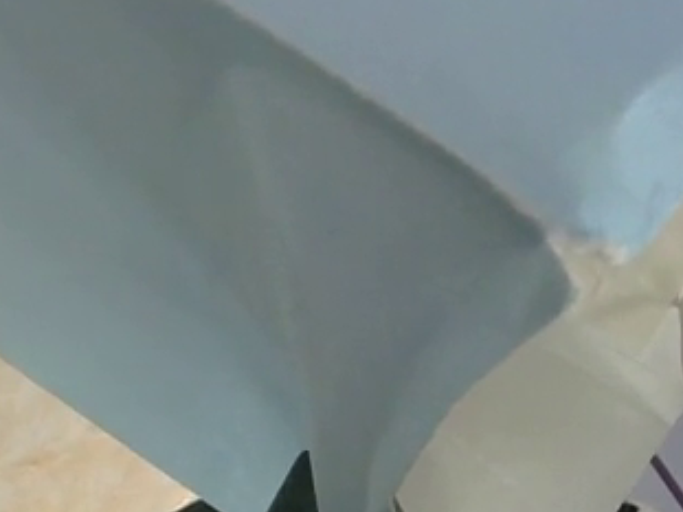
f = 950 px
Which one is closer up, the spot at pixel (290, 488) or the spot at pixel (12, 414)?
spot at pixel (290, 488)
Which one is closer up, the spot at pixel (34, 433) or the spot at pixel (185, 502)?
spot at pixel (34, 433)
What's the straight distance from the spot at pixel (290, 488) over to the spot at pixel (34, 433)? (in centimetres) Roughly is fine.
33
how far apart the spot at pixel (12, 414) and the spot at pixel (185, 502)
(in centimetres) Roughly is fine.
13
